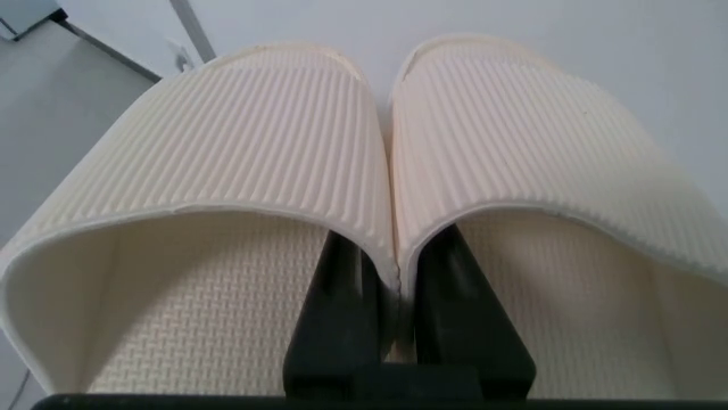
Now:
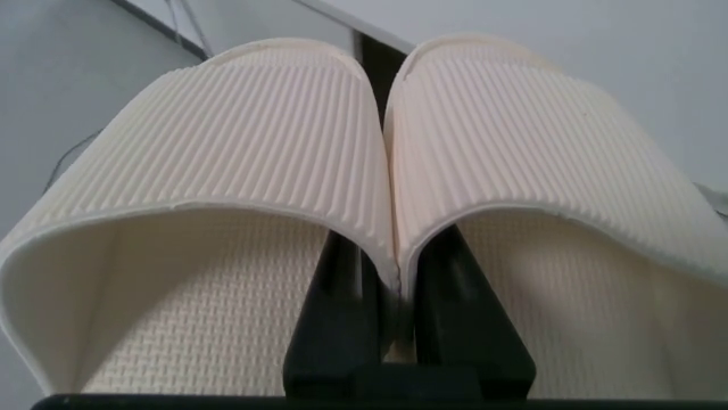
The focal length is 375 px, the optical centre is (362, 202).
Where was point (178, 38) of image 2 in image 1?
hidden
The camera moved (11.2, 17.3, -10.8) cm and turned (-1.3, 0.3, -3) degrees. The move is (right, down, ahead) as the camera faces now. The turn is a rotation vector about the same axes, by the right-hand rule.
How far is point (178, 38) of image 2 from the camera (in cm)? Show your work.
In image 1: hidden, so can't triangulate
Depth by eye ≈ 98.0 cm
